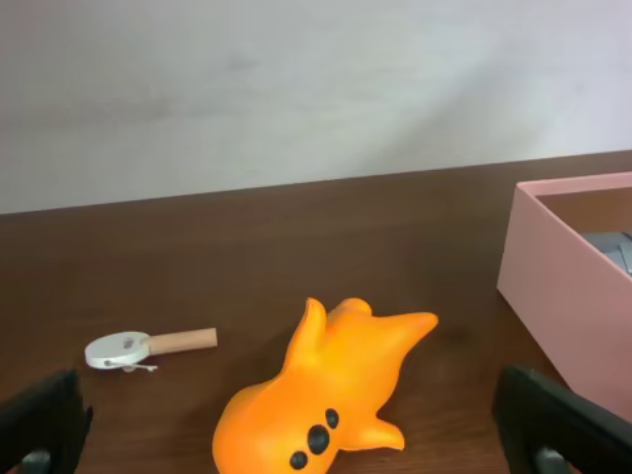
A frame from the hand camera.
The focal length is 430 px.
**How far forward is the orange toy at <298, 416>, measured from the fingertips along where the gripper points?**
Close to 8.2 cm.

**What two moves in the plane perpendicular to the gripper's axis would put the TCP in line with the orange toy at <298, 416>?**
It's 0.2 cm to the right and 10.2 cm down in the gripper's frame.

